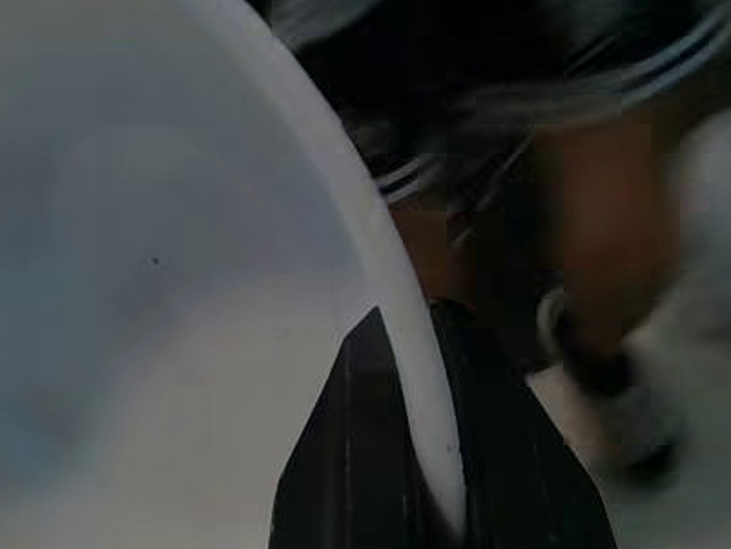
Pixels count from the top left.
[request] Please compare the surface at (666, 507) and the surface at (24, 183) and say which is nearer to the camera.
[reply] surface at (24, 183)
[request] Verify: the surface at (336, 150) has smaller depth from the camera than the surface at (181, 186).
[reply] yes
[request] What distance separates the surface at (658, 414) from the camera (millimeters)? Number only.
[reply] 892
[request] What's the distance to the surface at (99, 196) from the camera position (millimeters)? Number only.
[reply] 124
